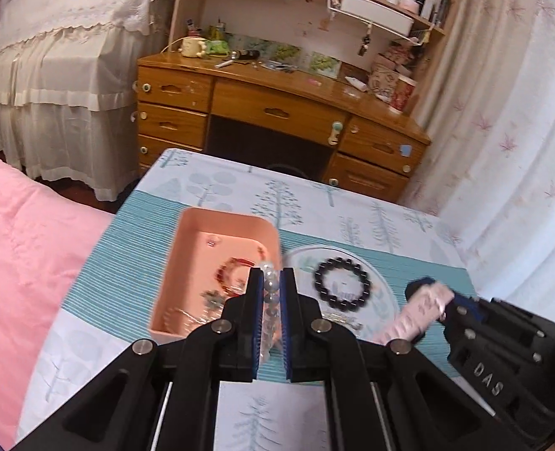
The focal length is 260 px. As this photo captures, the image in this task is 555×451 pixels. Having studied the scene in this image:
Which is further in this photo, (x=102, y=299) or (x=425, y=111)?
(x=425, y=111)

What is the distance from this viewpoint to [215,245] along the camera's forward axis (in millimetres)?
352

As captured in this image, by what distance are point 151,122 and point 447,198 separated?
115.0cm

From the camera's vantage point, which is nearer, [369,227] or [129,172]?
[369,227]

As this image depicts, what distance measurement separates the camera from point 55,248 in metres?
0.377

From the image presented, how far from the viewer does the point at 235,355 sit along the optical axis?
70 millimetres

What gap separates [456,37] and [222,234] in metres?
1.215

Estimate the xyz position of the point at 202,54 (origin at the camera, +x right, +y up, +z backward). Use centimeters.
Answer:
(-30.8, 69.1, -85.4)

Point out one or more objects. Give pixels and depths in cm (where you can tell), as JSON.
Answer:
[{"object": "wooden desk", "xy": [279, 109], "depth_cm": 84.9}, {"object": "pearl bead bracelet", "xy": [270, 298]}, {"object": "black bead bracelet", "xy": [342, 283]}, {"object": "round plate", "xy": [378, 302], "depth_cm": 34.9}, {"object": "gold hair comb", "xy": [342, 319]}, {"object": "pink tray", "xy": [187, 252], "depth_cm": 32.8}]

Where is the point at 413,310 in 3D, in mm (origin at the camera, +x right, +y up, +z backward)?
(89, -57, -146)

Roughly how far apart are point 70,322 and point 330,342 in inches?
11.86

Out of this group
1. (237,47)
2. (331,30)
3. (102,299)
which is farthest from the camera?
(237,47)

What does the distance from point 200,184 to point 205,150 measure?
64.1 centimetres

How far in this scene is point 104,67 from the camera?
704 mm

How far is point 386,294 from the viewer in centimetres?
36.2

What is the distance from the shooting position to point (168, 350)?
6.9 cm

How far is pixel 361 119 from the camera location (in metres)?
0.830

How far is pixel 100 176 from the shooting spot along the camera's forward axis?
99.9 cm
